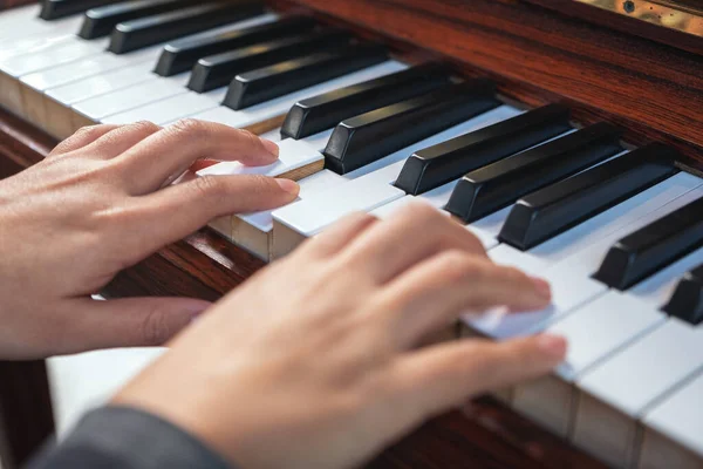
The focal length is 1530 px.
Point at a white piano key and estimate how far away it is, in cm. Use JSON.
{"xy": [369, 183], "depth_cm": 68.0}
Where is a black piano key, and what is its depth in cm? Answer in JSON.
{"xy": [585, 195], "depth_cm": 65.3}
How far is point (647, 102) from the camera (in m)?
0.705
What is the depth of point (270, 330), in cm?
53.3
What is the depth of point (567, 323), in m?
0.577
